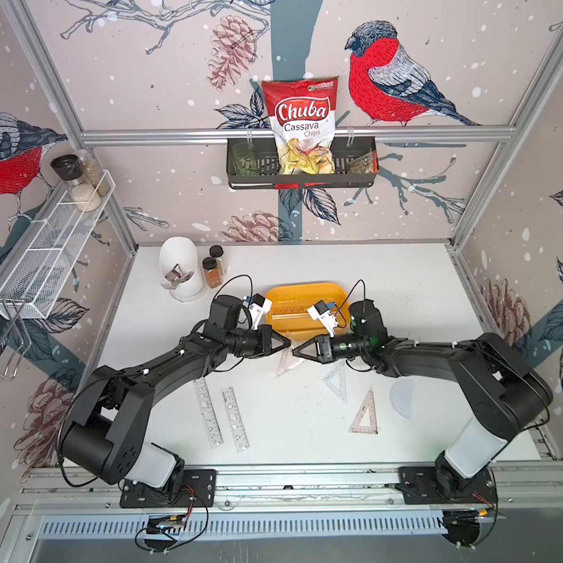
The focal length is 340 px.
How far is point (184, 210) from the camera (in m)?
1.180
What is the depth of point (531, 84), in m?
0.857
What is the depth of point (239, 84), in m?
0.878
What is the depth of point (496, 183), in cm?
104.9
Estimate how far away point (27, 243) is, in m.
0.734
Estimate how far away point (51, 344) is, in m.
0.857
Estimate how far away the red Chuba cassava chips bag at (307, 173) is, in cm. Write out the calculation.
Opposite edges: (280, 174), (334, 172)
Real span ~ 14.0 cm
Span in pixels = sqrt((334 - 280)**2 + (174 - 172)**2) = 54 px
Depth = focal length * real span / span in pixels = 340 * 14.0 / 54 = 88.1 cm
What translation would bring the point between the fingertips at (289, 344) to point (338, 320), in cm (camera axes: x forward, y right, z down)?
-1.5, 11.8, -6.1
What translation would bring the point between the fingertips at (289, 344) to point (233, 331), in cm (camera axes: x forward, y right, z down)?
-8.3, -12.8, -4.6
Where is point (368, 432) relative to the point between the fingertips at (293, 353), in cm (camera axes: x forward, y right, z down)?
-1.2, 18.0, 18.9
